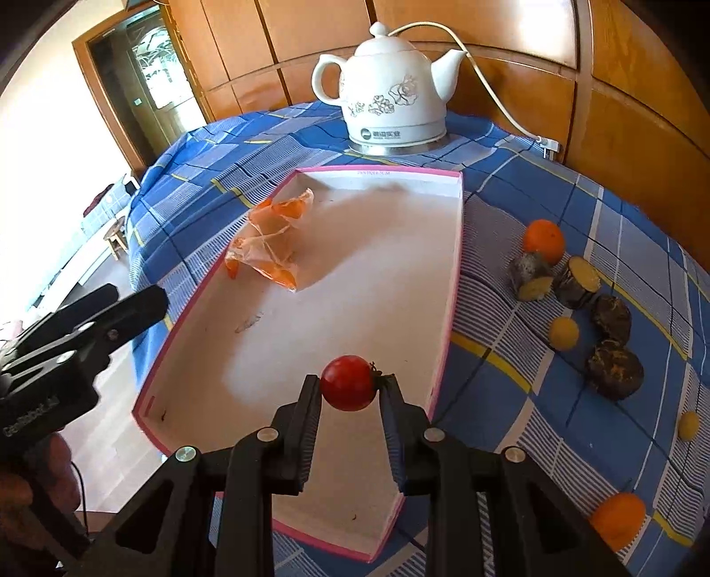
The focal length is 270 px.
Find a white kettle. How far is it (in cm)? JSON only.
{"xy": [391, 92], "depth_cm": 24.9}
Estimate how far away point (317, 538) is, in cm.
9.4
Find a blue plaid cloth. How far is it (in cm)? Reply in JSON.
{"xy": [510, 355], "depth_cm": 14.4}
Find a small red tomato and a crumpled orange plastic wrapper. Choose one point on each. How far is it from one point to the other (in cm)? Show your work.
Small red tomato: pixel (349, 389), depth ≈ 10.8 cm
Crumpled orange plastic wrapper: pixel (268, 242), depth ≈ 19.1 cm
Gap in the image plane ≈ 10.1 cm
Depth gap = 19.1 - 10.8 = 8.3 cm
Straight-line distance = √(gap in the image plane² + depth gap²) = √(10.1² + 8.3²) = 13.1 cm
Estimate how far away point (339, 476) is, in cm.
13.1
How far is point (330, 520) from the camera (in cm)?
11.6
